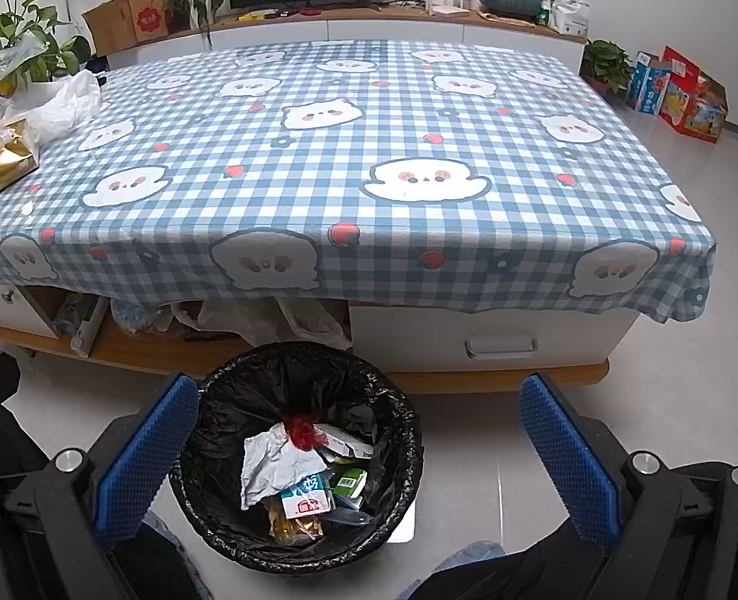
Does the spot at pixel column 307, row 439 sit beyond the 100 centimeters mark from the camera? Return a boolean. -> false
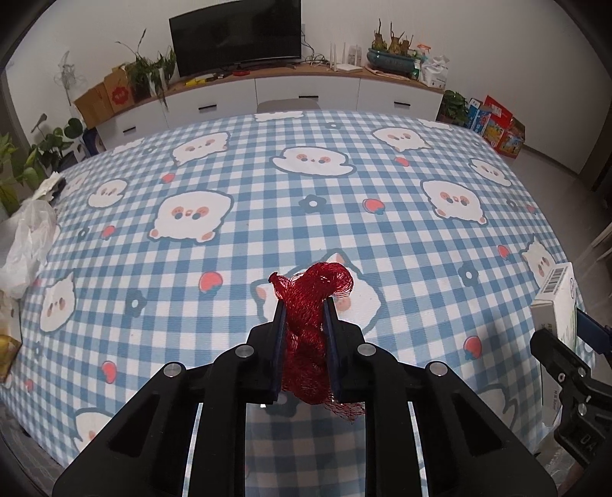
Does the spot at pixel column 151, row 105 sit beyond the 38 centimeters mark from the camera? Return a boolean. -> true
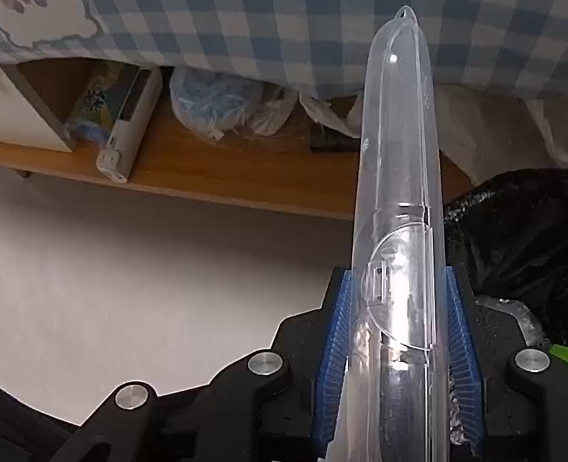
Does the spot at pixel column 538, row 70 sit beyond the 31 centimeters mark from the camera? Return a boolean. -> false
